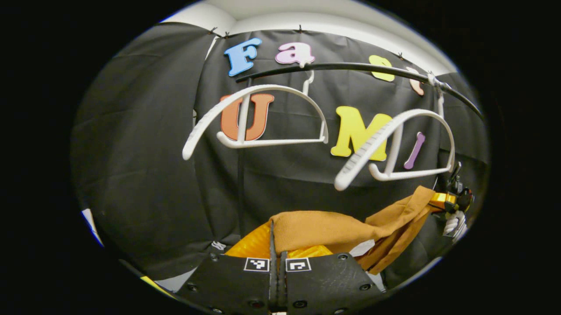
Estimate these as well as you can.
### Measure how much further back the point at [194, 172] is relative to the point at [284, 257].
Approx. 643 mm

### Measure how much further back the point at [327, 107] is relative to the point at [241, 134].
Approx. 484 mm

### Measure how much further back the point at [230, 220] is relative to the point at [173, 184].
Approx. 292 mm

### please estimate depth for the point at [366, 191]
Approx. 656 mm

